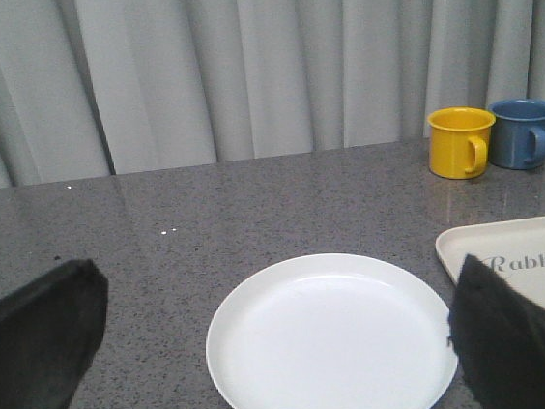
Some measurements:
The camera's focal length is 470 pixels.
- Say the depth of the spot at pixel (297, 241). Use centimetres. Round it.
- Roughly 51 centimetres.
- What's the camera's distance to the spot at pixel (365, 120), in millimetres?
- Roughly 705 millimetres.
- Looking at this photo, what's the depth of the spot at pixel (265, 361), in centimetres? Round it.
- Roughly 37 centimetres.
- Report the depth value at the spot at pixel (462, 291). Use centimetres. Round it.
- Roughly 9 centimetres.
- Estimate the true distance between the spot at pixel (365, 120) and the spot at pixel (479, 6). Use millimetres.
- Roughly 213 millimetres.
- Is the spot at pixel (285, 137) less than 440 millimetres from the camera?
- No.
